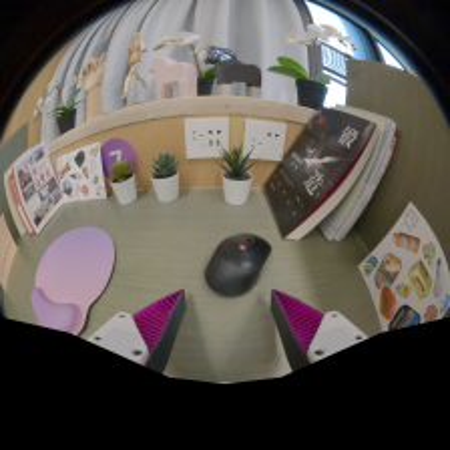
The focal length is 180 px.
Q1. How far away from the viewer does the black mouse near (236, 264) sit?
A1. That's 19.9 centimeters.

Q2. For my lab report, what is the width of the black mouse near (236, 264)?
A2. Looks like 5.5 centimeters.

